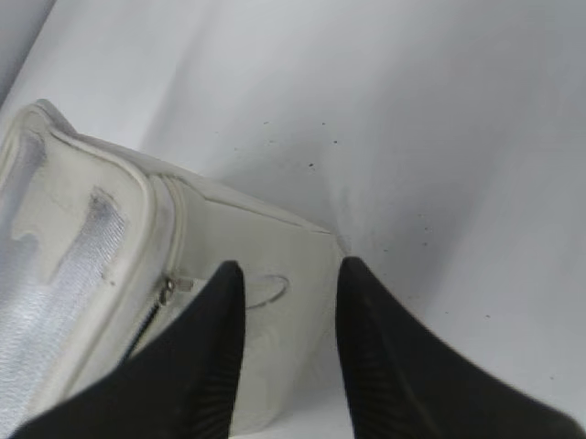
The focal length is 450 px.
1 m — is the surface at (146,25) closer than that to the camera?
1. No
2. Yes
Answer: 2.
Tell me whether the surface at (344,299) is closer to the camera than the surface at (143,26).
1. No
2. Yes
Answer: 2.
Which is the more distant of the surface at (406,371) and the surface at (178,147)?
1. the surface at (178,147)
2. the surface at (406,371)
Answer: 1.
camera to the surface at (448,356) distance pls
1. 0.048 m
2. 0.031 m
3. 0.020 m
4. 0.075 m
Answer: 4.
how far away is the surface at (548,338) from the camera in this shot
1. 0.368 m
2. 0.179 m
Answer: 2.
